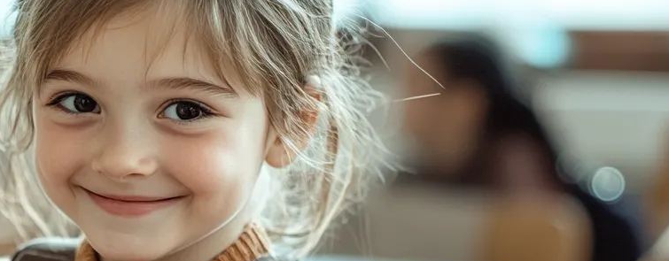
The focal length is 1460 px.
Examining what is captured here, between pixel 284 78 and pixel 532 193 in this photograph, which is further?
pixel 532 193

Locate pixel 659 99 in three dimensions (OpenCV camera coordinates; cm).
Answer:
(87, -8, 400)

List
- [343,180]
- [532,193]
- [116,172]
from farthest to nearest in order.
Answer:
[532,193] > [343,180] > [116,172]

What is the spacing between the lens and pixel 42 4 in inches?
39.7

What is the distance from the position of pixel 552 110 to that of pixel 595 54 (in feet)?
0.84

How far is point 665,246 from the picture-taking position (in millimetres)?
2443

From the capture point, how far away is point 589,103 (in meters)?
4.06

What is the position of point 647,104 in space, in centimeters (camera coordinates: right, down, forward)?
(84, -7, 399)

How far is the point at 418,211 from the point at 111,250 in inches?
92.4

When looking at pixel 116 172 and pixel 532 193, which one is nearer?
pixel 116 172

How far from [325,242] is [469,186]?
5.25 ft

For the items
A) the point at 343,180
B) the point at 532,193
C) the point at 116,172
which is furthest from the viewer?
the point at 532,193

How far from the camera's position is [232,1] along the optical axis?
100 centimetres

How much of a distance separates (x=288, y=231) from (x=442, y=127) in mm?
2278

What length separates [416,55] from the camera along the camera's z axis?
3.76 m

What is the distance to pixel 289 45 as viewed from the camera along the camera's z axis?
1.04 metres

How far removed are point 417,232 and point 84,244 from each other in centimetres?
230

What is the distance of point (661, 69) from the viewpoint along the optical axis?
4148mm

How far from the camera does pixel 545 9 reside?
4.31m

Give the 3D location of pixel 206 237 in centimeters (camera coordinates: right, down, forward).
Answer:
(-9, 8, 104)

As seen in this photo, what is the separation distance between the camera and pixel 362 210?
125 inches

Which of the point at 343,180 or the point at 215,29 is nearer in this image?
the point at 215,29

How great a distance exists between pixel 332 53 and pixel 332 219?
18 centimetres
